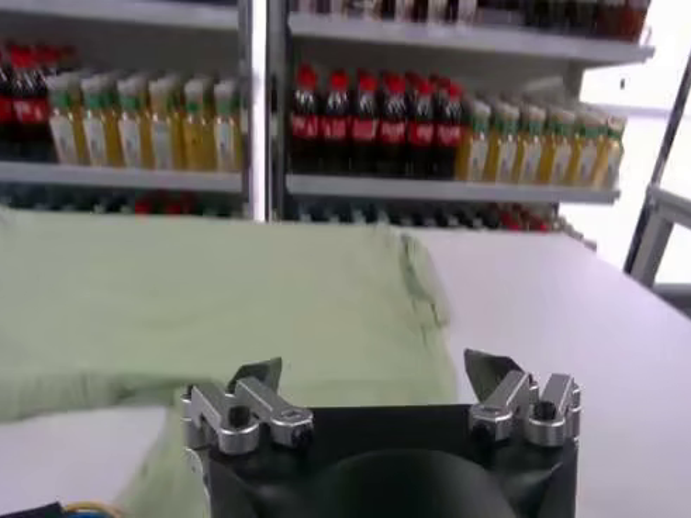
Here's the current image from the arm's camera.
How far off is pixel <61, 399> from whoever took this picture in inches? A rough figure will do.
11in.

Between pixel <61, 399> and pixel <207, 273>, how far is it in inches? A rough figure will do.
6in.

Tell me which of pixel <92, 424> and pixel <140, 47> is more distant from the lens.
Pixel <140, 47>.

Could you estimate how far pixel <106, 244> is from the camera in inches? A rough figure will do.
17in.

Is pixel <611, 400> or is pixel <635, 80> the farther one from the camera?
Pixel <635, 80>.

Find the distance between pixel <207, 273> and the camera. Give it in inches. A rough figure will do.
16in.

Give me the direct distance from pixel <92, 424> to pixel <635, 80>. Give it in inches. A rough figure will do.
80in.

